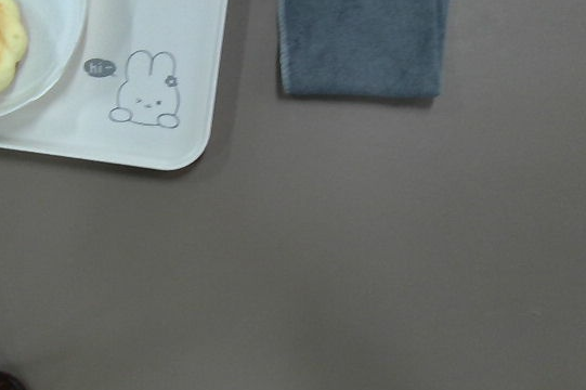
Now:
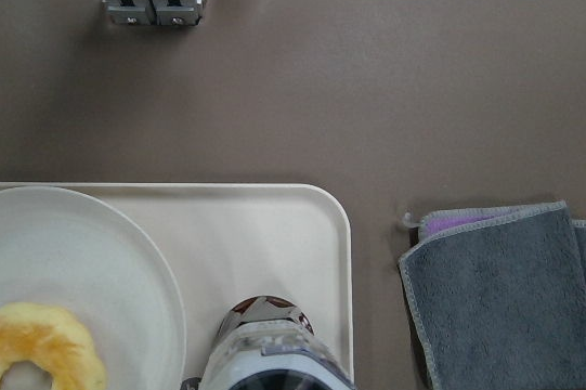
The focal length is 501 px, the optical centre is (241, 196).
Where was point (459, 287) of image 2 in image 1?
[322, 3]
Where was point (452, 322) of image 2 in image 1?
[310, 30]
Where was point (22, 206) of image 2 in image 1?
out of view
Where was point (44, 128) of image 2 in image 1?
out of view
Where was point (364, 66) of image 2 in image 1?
out of view
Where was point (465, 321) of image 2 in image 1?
[321, 31]
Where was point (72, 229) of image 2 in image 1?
out of view
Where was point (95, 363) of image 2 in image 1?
[15, 22]
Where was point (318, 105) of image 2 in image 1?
out of view
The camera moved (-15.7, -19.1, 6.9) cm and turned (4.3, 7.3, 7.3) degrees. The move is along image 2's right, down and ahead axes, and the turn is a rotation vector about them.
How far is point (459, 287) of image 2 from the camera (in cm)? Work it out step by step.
In image 1: (322, 3)
Lens distortion: small
With the camera's turn undone = (322, 3) rotated by (-4.3, -7.3, -7.3) degrees = (235, 42)
Parallax in y = 42 − 287 = -245 px
Pixels from centre = 42 − 196 = -154 px
Depth = (focal length × move down − pixels from centre × move ahead) ÷ parallax = (501 × (-19.1) − (-154) × 6.9) ÷ (-245) = (-9569.1 − (-1062.6)) ÷ (-245) = -8506.5 ÷ (-245) = 34.7 cm
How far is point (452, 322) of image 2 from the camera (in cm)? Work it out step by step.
In image 1: (310, 30)
Lens distortion: small
With the camera's turn undone = (310, 30) rotated by (-4.3, -7.3, -7.3) degrees = (226, 69)
Parallax in y = 69 − 322 = -253 px
Pixels from centre = 69 − 196 = -127 px
Depth = (focal length × move down − pixels from centre × move ahead) ÷ parallax = (501 × (-19.1) − (-127) × 6.9) ÷ (-253) = (-9569.1 − (-876.3)) ÷ (-253) = -8692.8 ÷ (-253) = 34.4 cm
